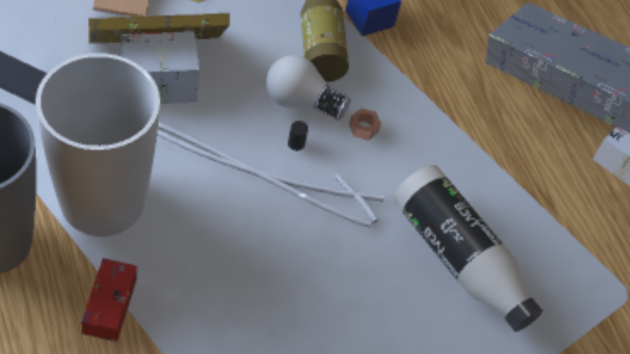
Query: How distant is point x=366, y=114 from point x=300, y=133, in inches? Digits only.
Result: 3.1
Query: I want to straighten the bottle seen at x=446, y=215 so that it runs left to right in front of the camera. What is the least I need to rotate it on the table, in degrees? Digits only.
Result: 56
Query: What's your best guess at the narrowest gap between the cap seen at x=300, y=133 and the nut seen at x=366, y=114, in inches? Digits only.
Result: 1.9
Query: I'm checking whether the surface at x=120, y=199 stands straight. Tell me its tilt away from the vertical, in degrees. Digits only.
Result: 5
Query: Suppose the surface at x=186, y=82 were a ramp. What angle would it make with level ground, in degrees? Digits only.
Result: 90
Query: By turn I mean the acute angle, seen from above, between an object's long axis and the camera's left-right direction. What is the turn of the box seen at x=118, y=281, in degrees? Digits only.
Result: 80
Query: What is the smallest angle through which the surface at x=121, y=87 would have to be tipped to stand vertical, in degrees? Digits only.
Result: 2
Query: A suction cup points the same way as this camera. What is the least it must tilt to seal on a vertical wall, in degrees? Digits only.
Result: 54
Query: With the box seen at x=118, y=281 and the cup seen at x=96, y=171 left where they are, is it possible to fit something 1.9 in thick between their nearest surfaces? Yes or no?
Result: no
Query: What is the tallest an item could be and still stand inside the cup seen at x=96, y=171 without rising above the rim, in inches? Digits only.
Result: 5.5
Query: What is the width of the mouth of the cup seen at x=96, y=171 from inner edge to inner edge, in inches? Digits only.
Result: 3.6
